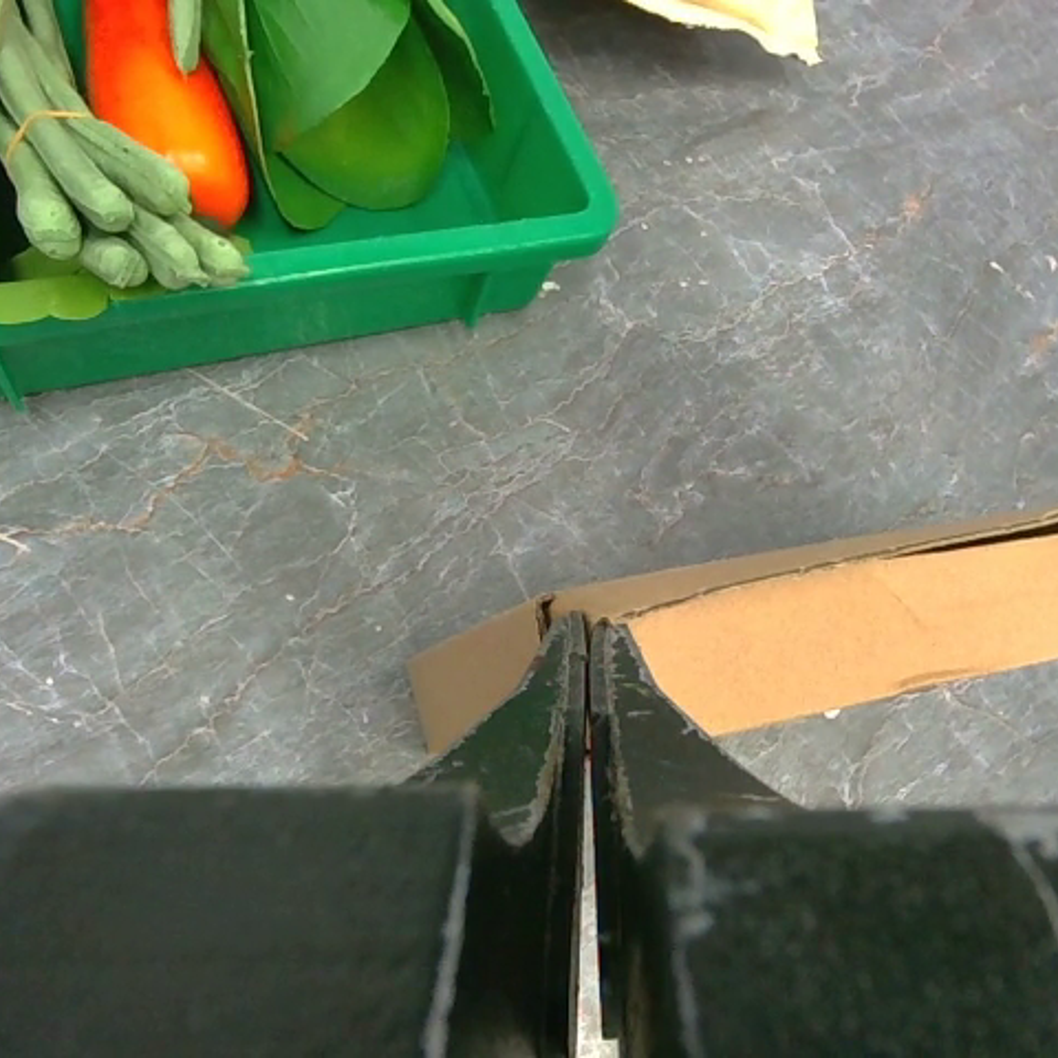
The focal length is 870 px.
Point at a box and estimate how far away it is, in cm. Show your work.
Pixel: (752, 640)
Edges: (845, 541), (872, 699)
Size in the image = sqrt((872 - 845)^2 + (699 - 541)^2) = 160 px
Actual size: about 3.4 cm
Distance = focal length * actual size / size in the image = 870 * 3.4 / 160 = 18.5 cm
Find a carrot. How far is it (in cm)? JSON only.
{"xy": [175, 111], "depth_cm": 27.6}
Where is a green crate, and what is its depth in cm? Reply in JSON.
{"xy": [523, 199], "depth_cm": 33.6}
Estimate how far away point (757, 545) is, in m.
0.346
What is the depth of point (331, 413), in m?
0.304
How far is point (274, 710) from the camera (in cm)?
26.1
